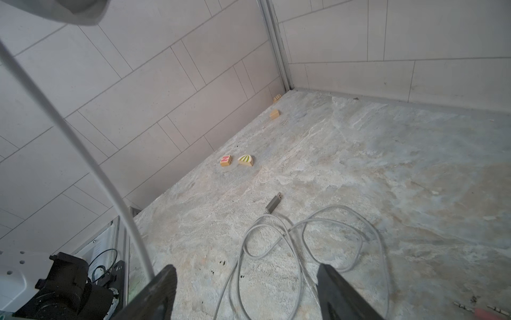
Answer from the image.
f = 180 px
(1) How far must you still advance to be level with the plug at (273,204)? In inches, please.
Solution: 9.3 inches
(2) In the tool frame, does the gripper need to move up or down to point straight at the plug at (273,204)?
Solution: down
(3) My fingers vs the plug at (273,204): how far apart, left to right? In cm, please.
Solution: 6.0 centimetres to the right
